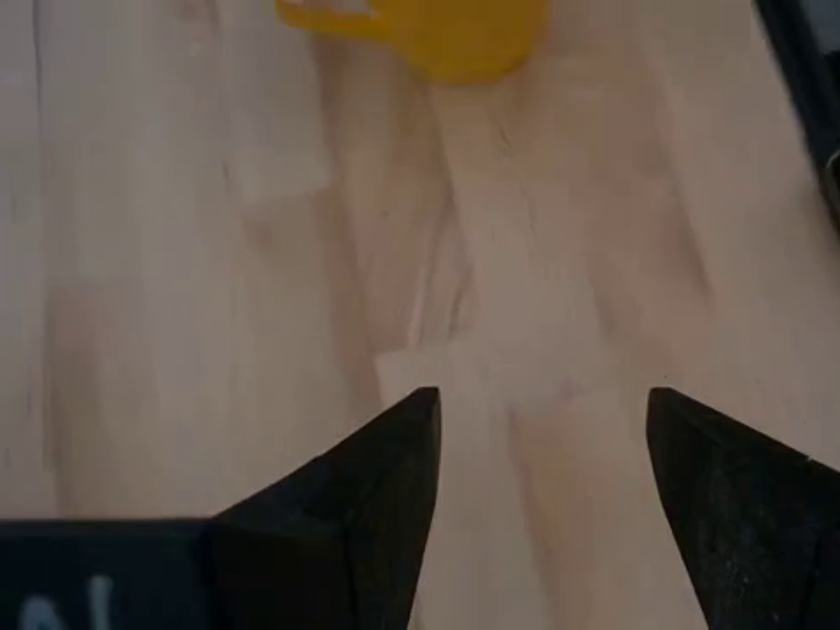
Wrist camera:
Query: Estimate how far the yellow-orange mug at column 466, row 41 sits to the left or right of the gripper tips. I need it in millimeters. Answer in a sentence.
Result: The left/right displacement of the yellow-orange mug at column 466, row 41 relative to the tool tip is 25 mm left.
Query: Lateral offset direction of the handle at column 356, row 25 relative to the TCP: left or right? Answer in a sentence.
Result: The handle at column 356, row 25 is positioned to the gripper's left.
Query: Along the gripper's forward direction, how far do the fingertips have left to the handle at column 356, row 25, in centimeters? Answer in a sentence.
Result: Along the tool axis, the handle at column 356, row 25 sits beyond the tool tip by 14.9 cm.
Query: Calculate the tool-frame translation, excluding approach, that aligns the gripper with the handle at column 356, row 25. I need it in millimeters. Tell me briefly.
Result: You'd move 68 mm left and 89 mm up.
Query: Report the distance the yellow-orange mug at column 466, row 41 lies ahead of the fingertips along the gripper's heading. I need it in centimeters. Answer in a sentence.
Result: Along where the gripper points, the separation between its tips and the yellow-orange mug at column 466, row 41 is 15.1 cm.
